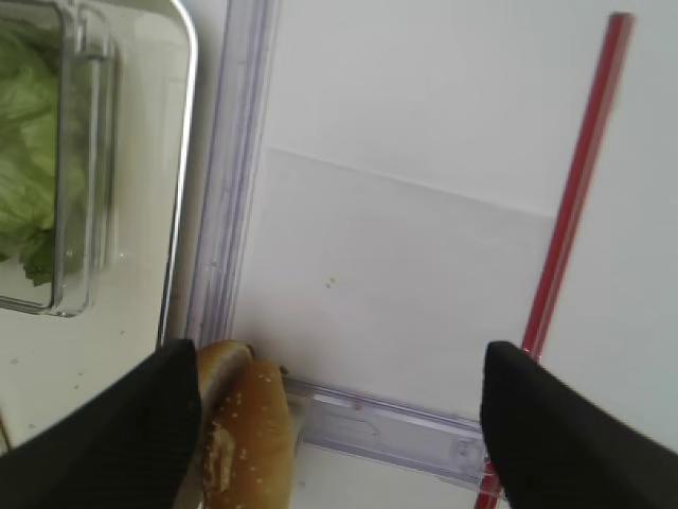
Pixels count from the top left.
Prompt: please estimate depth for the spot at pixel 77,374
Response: About 29.2 cm.

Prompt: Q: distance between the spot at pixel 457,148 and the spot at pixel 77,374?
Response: About 24.0 cm.

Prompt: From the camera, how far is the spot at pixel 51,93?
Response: About 24.1 cm.

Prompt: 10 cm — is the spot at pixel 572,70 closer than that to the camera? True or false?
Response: False.

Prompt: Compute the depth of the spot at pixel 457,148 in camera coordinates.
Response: About 25.3 cm.

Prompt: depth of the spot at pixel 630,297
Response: About 26.0 cm.

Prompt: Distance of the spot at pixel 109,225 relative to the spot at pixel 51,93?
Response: About 7.0 cm.

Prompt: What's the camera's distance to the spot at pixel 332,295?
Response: About 27.2 cm.

